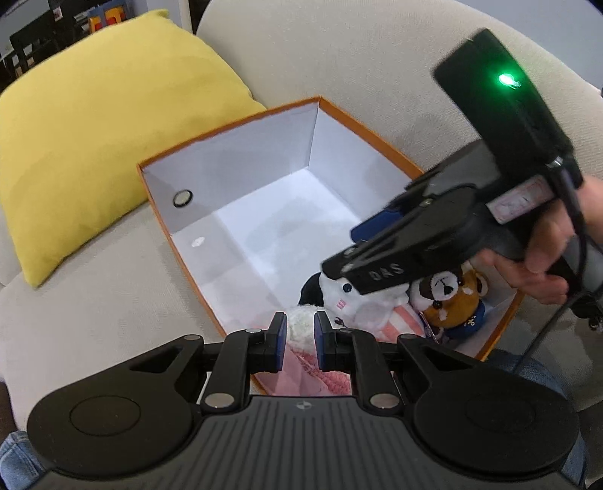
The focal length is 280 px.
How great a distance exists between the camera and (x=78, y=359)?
0.223m

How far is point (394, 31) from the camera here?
232 millimetres

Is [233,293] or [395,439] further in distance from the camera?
[233,293]

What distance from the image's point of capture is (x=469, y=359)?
0.236ft

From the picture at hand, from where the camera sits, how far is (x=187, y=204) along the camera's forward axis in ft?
0.929

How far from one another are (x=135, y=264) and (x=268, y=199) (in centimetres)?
18.1

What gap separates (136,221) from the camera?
0.313 m

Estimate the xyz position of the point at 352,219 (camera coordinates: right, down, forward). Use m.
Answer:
(0.062, -0.038, 0.331)

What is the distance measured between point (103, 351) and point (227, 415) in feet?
0.918

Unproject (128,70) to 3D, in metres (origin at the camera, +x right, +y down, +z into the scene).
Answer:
(-0.234, -0.244, 0.260)

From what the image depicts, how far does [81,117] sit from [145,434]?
0.378m

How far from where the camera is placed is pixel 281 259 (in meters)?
0.299

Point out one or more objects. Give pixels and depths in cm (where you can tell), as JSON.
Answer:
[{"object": "white plush dog", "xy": [351, 298]}, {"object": "yellow cushion", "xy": [94, 132], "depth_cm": 24.9}, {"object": "brown bear", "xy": [452, 302], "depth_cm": 21.5}, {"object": "orange-rimmed white box", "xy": [226, 131], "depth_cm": 24.2}, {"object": "white crochet rabbit", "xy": [302, 320]}]

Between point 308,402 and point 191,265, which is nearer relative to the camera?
point 308,402

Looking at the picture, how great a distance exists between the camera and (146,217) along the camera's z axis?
0.316 meters

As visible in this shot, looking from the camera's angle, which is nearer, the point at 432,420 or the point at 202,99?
the point at 432,420

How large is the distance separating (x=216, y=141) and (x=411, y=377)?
24.7 cm

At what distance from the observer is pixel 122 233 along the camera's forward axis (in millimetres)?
304
